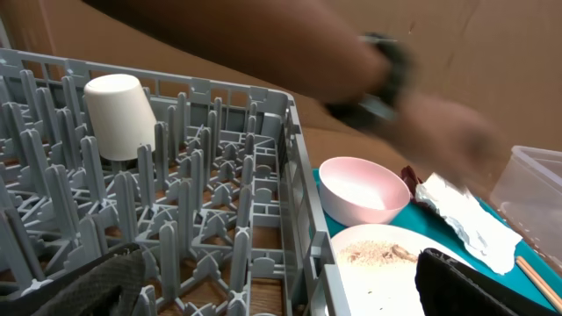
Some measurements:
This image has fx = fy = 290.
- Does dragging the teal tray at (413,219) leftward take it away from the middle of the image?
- No.
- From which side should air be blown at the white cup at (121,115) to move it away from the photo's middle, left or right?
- Right.
